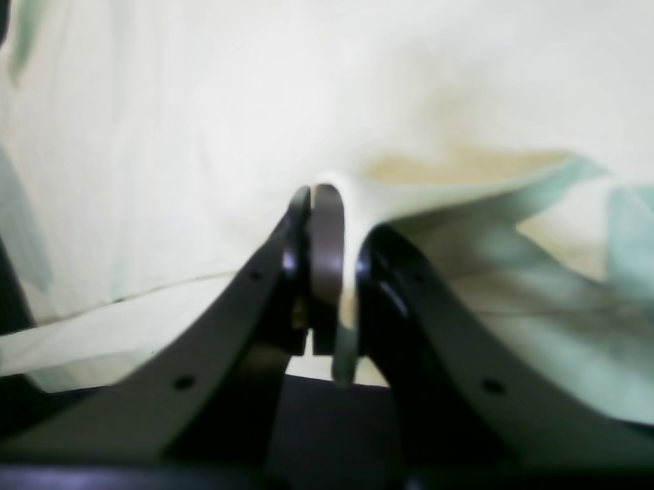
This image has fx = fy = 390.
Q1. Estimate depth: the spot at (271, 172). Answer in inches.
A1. Maybe 8.9 in.

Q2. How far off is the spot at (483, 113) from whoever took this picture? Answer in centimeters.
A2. I'd say 15.6 cm.

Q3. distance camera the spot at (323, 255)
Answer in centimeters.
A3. 9.3 cm from the camera.

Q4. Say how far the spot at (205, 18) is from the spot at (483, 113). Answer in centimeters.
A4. About 17.6 cm.

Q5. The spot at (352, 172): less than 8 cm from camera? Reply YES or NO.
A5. NO

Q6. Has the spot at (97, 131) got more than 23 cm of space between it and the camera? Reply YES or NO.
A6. YES

